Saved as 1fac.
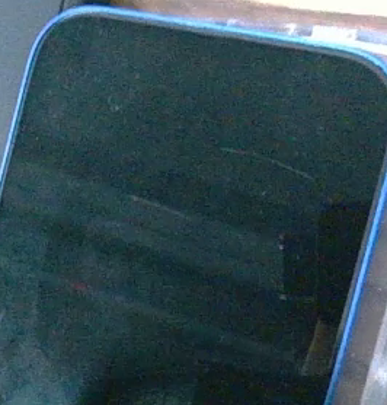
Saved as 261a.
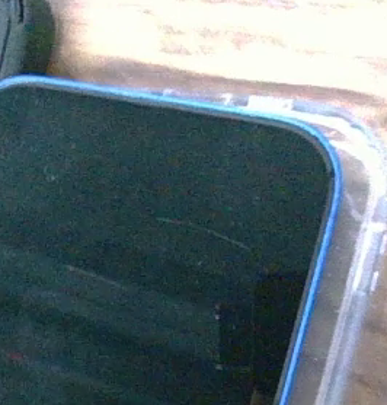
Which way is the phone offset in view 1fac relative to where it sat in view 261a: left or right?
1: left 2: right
2
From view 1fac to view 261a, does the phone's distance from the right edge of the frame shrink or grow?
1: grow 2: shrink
1
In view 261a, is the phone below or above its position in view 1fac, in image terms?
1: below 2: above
1
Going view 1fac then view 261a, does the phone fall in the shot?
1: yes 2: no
1
